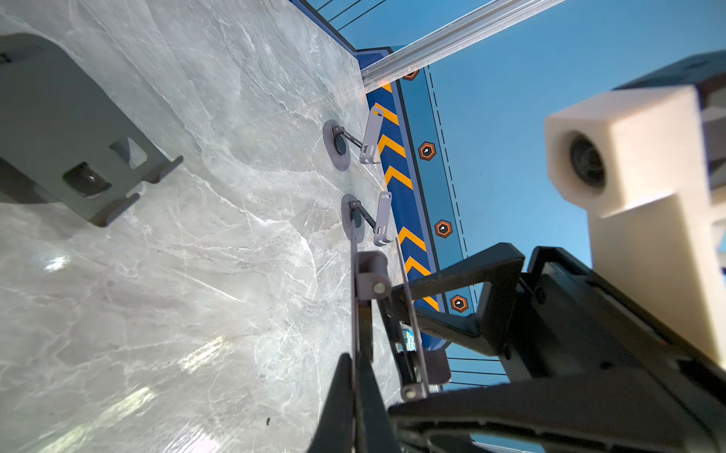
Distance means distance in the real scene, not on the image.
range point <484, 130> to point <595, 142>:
23.1 inches.
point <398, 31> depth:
21.1 inches.
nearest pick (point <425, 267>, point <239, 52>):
Point <239, 52>.
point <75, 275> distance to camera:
5.5 inches.
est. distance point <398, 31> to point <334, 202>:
15.6 inches.
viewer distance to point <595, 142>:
3.2 inches.
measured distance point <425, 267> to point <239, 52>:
23.8 inches.
